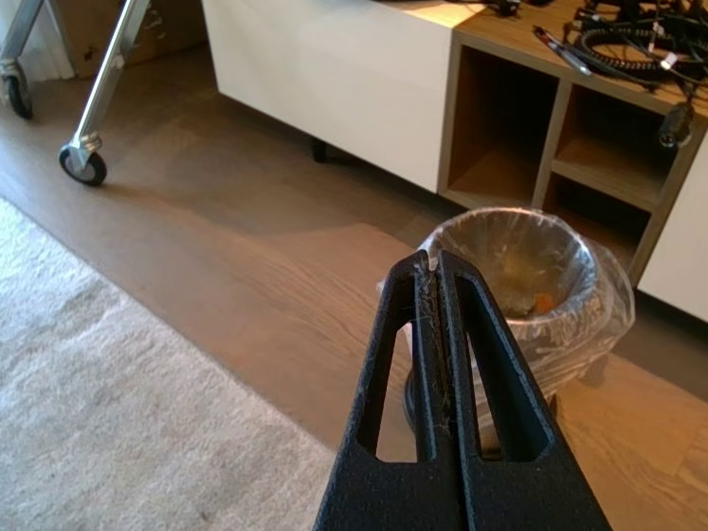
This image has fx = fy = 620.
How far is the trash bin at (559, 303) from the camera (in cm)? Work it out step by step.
Actual size: about 24.0 cm
Edge pixels: (479, 209), (603, 355)
Size in pixels = sqrt((603 - 479)^2 + (355 - 209)^2) = 192 px
Distance = focal length * actual size / size in pixels = 620 * 24.0 / 192 = 77.5 cm
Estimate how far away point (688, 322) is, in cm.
107.9
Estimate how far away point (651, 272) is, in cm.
94.1
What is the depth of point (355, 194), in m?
1.34
